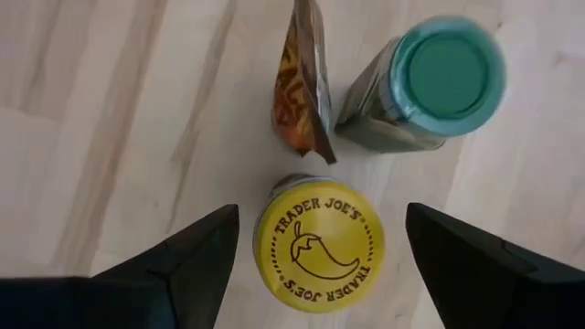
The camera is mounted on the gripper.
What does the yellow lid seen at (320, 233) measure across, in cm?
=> Around 4.7 cm
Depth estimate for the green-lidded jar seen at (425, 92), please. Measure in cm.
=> Around 10.9 cm
